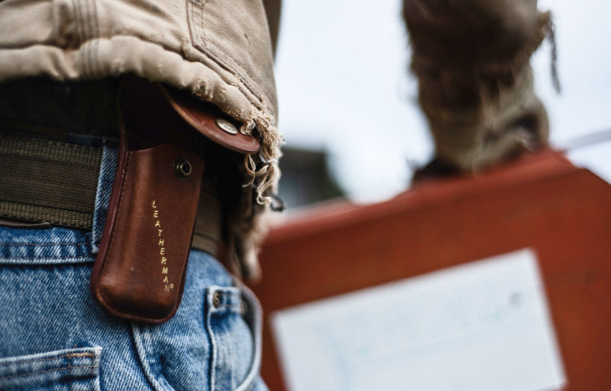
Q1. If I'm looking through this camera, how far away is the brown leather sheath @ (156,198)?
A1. 35.2cm.

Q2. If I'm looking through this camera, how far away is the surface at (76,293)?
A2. 33.7cm.

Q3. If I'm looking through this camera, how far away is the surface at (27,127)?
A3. 34.5cm.

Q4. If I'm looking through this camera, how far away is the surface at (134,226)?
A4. 34.4cm.

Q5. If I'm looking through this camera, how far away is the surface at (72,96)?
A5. 34.6cm.

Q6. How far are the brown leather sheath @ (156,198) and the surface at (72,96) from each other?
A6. 6.5cm.

